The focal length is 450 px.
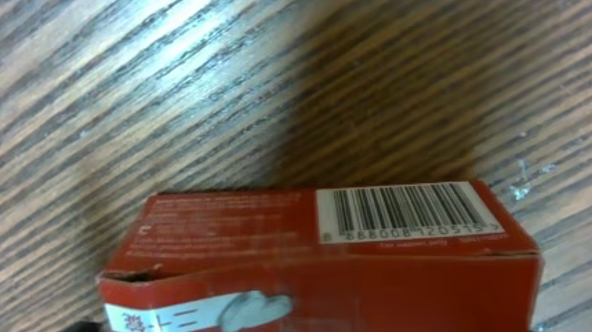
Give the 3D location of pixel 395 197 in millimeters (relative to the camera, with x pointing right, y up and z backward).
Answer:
(19, -6, -88)

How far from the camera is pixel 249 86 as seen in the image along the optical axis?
3.56 inches

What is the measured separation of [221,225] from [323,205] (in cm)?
2.0

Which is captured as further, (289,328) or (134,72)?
(134,72)

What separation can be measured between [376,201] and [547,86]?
42 mm

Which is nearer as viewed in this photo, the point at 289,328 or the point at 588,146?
the point at 289,328

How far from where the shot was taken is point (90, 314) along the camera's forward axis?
0.361 ft

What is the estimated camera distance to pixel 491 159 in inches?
3.76

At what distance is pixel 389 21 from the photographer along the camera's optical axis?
86 millimetres

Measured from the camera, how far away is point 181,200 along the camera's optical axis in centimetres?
9.4

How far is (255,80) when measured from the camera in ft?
0.295

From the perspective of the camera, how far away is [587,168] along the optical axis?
0.096 metres

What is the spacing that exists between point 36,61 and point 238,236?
0.054m

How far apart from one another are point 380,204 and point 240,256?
30 millimetres

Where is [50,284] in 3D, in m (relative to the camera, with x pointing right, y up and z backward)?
(-0.060, -0.029, -0.107)

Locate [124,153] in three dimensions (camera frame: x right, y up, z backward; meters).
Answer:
(-0.037, 0.003, -0.095)

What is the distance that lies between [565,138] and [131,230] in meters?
0.089

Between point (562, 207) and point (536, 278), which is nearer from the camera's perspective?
point (536, 278)

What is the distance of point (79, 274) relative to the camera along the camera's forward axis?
0.106 meters

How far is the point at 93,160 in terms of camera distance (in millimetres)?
96

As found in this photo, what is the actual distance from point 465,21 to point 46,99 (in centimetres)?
8.5
